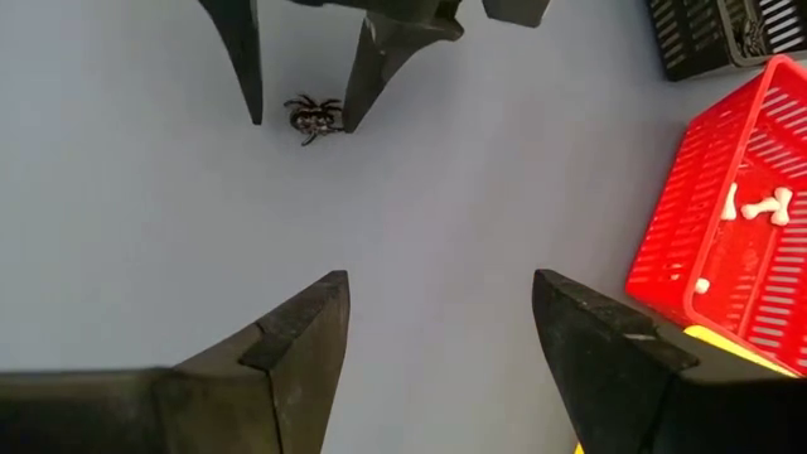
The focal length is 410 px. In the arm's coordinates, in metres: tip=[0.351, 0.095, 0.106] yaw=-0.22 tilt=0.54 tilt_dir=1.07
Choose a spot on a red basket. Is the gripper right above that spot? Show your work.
Red basket: pixel (735, 252)
Spot straight below the gripper: (388, 294)
Offset right in the image ≈ 0.225 m
Offset up in the image ≈ 0.025 m
Image right, in the arm's axes = (cos(yaw), sin(yaw)) = (cos(-0.22), sin(-0.22)) = (0.976, -0.218)
Image up, in the arm's axes = (-sin(yaw), cos(yaw)) = (0.218, 0.976)
Move = offset right × image right + offset up × image up = 0.225 × (0.976, -0.218) + 0.025 × (0.218, 0.976) = (0.225, -0.025) m
Target = tip + move = (0.351, 0.095) + (0.225, -0.025) = (0.576, 0.070) m
Distance to move = √(0.225² + (-0.025)²) = 0.226 m
Lined up (within 0.02 m)? 0.226 ≥ 0.02, so no
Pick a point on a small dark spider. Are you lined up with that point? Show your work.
Small dark spider: pixel (312, 119)
Spot straight below the gripper: (388, 294)
Offset right in the image ≈ -0.042 m
Offset up in the image ≈ 0.092 m
Image right, in the arm's axes = (cos(yaw), sin(yaw)) = (cos(-0.22), sin(-0.22)) = (0.976, -0.218)
Image up, in the arm's axes = (-sin(yaw), cos(yaw)) = (0.218, 0.976)
Move = offset right × image right + offset up × image up = -0.042 × (0.976, -0.218) + 0.092 × (0.218, 0.976) = (-0.021, 0.099) m
Target = tip + move = (0.351, 0.095) + (-0.021, 0.099) = (0.330, 0.194) m
Distance to move = √((-0.021)² + 0.099²) = 0.101 m
Lined up (within 0.02 m)? 0.101 ≥ 0.02, so no
